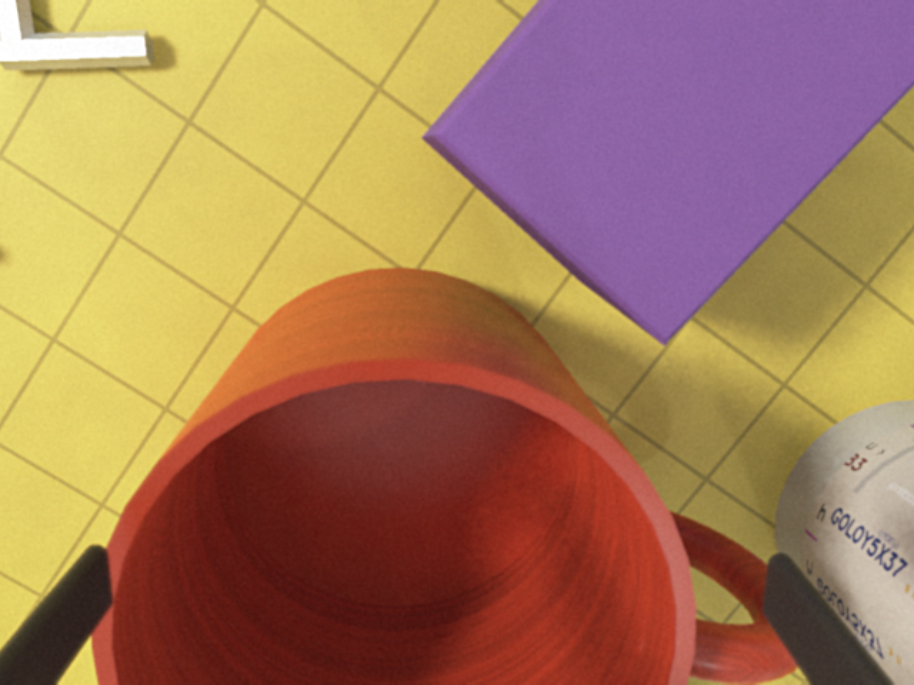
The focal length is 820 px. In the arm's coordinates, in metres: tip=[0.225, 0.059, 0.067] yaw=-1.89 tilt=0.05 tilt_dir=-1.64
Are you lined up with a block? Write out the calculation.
Block: at (680, 129)
Going straight down, the gripper lands at: (419, 385)
Gap right in the picture ~ 0.039 m
Gap up in the picture ~ 0.060 m
Picture right, in the arm's axes = (cos(yaw), sin(yaw)) = (cos(-1.89), sin(-1.89)) = (-0.314, -0.949)
Picture up, in the arm's axes = (-sin(yaw), cos(yaw)) = (0.949, -0.314)
Move = gap right * picture right + gap up * picture up = 0.039 * (-0.314, -0.949) + 0.060 * (0.949, -0.314) = (0.045, -0.056) m
New position = tip + move = (0.225, 0.059) + (0.045, -0.056) = (0.270, 0.003) m
Distance to move = sqrt(0.045**2 + (-0.056)**2) = 0.072 m
Lined up (within 0.02 m)? 0.072 >= 0.02, so no
